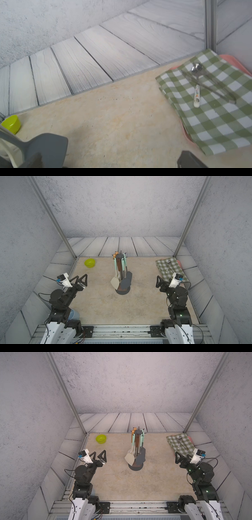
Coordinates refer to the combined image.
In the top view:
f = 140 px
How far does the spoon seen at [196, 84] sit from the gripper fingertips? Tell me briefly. Close to 42.3 centimeters.
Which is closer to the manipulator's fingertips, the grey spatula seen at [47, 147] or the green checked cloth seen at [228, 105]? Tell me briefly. Closer one's the grey spatula.
